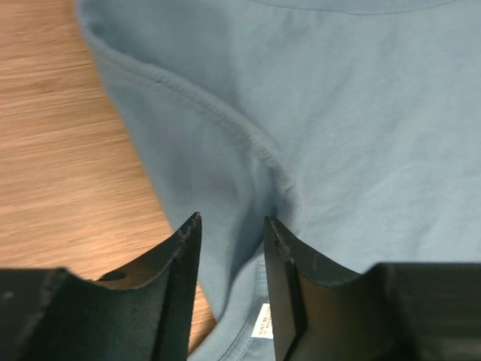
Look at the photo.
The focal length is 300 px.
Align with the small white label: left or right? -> right
